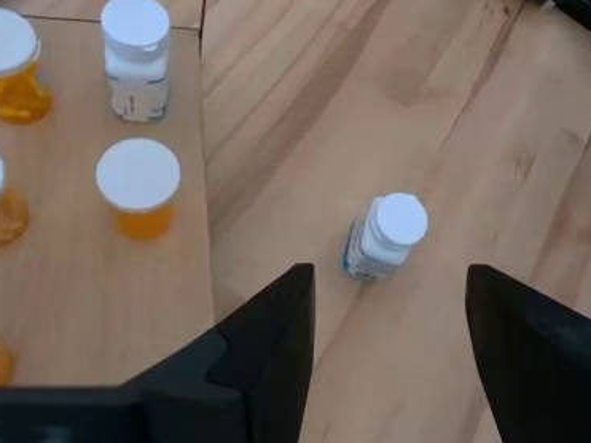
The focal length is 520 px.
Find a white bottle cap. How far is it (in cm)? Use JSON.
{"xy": [136, 168], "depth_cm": 29.3}
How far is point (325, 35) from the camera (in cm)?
51.4
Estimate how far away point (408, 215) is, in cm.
36.8
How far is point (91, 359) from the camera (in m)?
0.309
